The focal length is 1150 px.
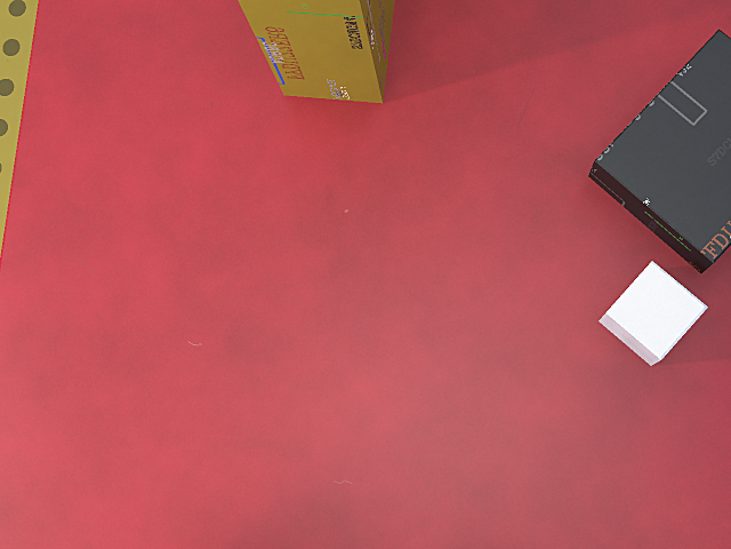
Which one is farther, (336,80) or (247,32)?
(247,32)

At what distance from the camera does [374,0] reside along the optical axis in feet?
1.621

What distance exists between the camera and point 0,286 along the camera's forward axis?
0.574 m

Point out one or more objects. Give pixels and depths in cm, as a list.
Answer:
- box (711, 151): 52.5 cm
- block (652, 313): 51.3 cm

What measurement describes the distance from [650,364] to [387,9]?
0.682ft

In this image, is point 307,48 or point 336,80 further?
point 336,80

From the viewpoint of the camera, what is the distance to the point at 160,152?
57.9 cm

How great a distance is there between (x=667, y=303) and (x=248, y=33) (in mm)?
247

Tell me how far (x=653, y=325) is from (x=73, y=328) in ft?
0.911

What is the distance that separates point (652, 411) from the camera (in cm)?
53.7

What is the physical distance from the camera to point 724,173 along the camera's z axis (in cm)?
52.3

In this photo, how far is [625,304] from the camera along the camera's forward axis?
0.515m

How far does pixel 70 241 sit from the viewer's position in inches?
22.63

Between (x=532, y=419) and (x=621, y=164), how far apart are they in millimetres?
125

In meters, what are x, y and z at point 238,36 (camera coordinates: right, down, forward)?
(-0.065, -0.121, 0.585)

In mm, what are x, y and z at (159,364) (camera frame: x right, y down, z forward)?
(-101, 44, 560)

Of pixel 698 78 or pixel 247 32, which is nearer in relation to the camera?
pixel 698 78

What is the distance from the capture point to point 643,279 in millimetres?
516
